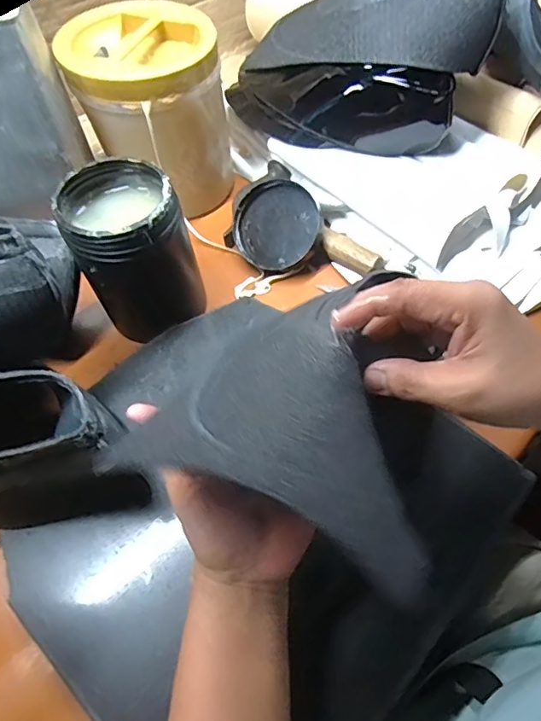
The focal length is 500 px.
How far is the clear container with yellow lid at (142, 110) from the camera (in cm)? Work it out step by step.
Endpoints: (187, 4), (187, 218)
True size ≈ 22.3 cm
Apparent size = 218 - 4 = 214 px
Distance = focal length * true size / apparent size = 500 * 22.3 / 214 = 52.1 cm
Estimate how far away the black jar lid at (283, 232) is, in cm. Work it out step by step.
Endpoints: (278, 179), (278, 273)
True size ≈ 10.0 cm
Apparent size = 273 - 179 = 94 px
Distance = focal length * true size / apparent size = 500 * 10.0 / 94 = 53.2 cm
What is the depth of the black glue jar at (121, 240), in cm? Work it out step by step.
Endpoints: (90, 163), (176, 325)
True size ≈ 16.3 cm
Apparent size = sqrt((176 - 90)^2 + (325 - 163)^2) = 183 px
Distance = focal length * true size / apparent size = 500 * 16.3 / 183 = 44.5 cm
